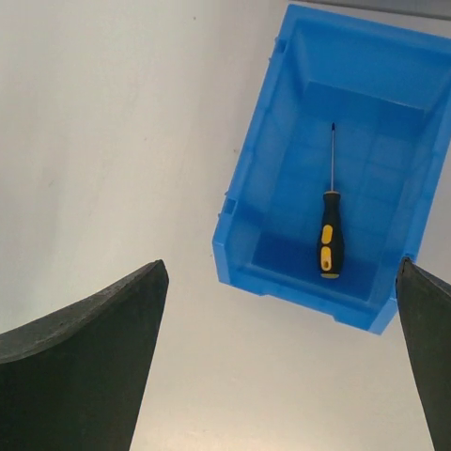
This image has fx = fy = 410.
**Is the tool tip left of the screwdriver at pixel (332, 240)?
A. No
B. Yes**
B

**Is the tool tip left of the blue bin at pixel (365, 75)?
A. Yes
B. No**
A

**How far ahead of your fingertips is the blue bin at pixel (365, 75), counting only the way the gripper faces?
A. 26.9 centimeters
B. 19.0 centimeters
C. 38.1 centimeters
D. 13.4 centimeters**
A

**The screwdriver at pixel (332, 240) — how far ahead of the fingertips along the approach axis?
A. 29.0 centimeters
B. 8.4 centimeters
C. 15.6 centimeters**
C

